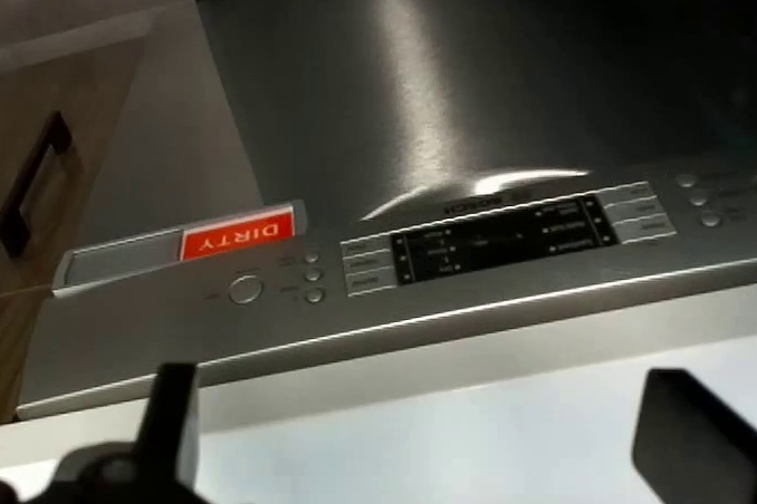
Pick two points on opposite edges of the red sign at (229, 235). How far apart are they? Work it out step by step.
Actual size ≈ 7.8 cm
Edges: (181, 247), (293, 220)
Size in the image = √((293 - 181)² + (247 - 220)²) = 115 px
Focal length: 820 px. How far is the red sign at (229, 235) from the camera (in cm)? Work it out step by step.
Distance from the camera = focal length × actual size / size in the image = 820 × 7.8 / 115 = 55.6 cm
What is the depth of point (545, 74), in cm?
63.6
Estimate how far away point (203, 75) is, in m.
0.830
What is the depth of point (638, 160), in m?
0.504
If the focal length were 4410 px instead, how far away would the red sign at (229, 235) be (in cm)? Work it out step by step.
Distance from the camera = focal length × actual size / size in the image = 4410 × 7.8 / 115 = 299.1 cm
